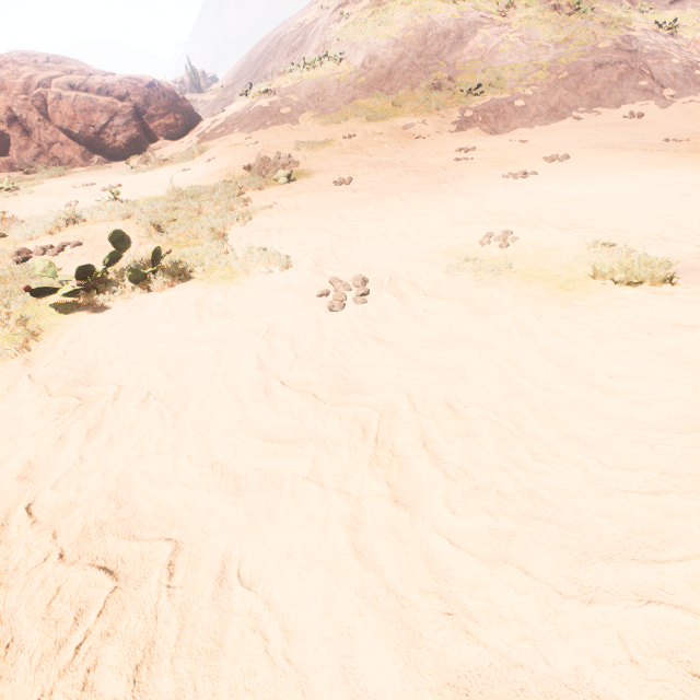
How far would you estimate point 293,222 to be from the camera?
18.9 feet

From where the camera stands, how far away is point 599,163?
25.6 ft

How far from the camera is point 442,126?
1265 centimetres

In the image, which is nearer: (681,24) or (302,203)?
(302,203)

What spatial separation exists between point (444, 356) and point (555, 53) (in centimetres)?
2029

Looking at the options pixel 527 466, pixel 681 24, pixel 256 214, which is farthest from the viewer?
pixel 681 24

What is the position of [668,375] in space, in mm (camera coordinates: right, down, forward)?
(1752, 141, 1924)

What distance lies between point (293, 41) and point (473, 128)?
1223 inches

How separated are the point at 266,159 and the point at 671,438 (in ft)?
34.0

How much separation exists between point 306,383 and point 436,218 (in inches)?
159

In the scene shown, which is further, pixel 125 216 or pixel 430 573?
pixel 125 216

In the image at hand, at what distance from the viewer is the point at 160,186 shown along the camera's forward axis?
9609 mm

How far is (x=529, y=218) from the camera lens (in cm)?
496

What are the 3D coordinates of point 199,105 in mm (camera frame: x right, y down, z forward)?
(-19792, -32172, 46062)

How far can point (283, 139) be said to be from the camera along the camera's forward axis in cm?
1298

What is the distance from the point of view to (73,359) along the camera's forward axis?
2840mm

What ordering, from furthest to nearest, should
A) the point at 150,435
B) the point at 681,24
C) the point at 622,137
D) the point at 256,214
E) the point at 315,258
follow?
the point at 681,24 > the point at 622,137 > the point at 256,214 > the point at 315,258 > the point at 150,435

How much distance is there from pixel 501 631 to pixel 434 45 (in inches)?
839

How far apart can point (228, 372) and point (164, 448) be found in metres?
0.70

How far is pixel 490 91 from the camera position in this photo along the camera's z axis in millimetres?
14086

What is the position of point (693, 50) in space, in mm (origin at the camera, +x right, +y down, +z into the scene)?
(16477, -14329, 16766)

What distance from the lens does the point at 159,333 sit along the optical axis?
309cm

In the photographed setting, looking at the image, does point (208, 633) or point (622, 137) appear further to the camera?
point (622, 137)
